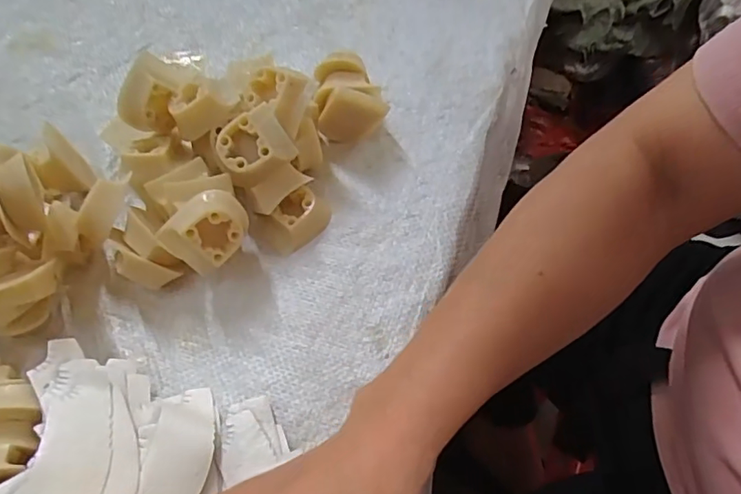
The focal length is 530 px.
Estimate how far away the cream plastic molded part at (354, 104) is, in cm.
37.0
